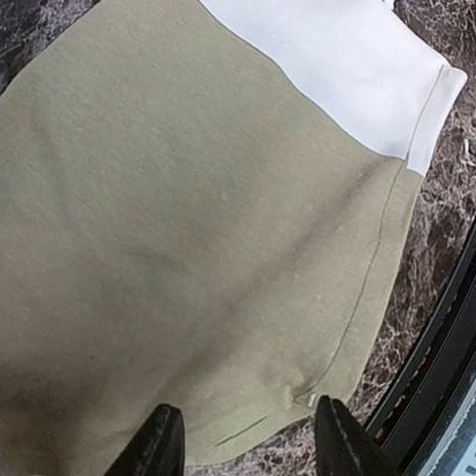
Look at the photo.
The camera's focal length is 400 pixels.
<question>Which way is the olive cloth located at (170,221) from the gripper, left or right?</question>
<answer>left</answer>
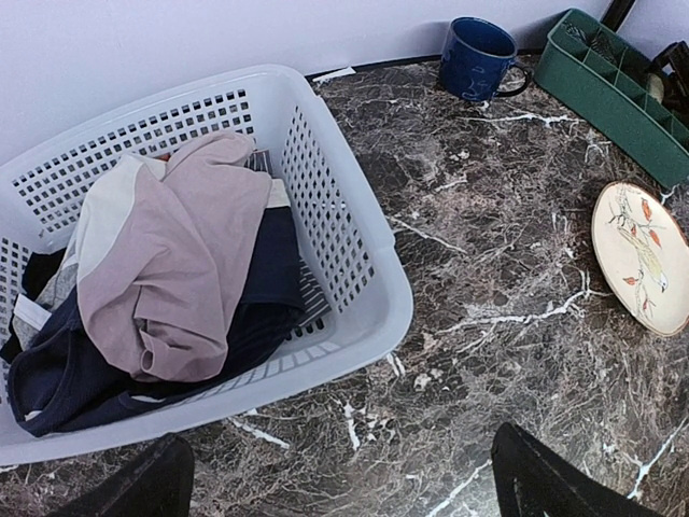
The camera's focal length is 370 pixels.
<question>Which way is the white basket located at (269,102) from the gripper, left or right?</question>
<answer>left</answer>
